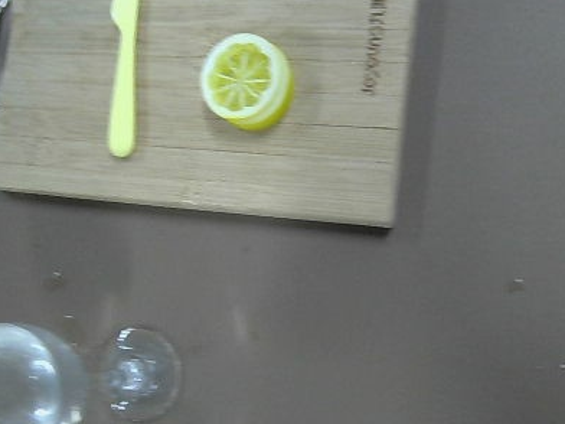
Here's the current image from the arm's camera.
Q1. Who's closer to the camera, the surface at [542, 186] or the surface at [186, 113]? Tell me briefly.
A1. Pretty sure it's the surface at [542, 186].

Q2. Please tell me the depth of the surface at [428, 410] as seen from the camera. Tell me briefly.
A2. Looks like 42.4 cm.

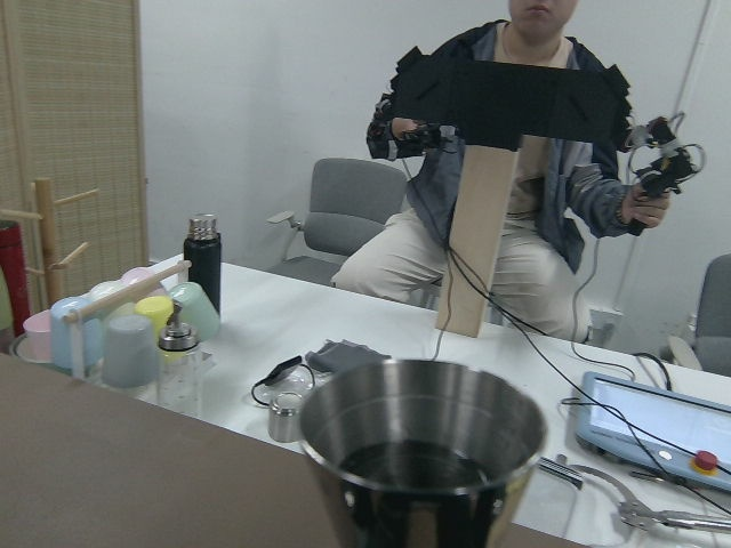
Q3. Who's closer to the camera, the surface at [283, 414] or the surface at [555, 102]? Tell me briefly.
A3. Pretty sure it's the surface at [283, 414].

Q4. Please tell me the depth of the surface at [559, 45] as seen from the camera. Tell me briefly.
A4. Looks like 135.2 cm.

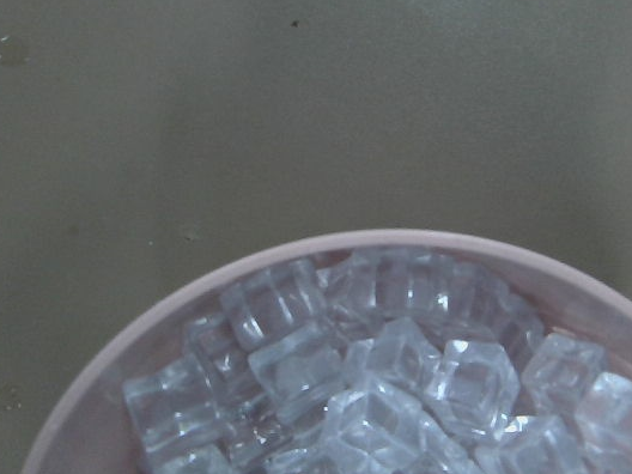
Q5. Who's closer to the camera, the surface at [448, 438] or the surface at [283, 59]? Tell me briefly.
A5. Pretty sure it's the surface at [448, 438].

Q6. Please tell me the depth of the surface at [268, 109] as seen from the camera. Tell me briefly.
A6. Looks like 22.4 cm.

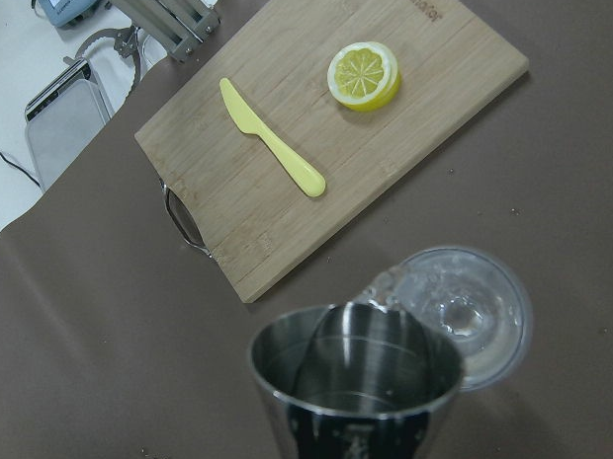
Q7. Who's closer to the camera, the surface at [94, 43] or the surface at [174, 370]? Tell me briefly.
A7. Pretty sure it's the surface at [174, 370].

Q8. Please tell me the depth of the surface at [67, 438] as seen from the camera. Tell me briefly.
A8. Looks like 50.6 cm.

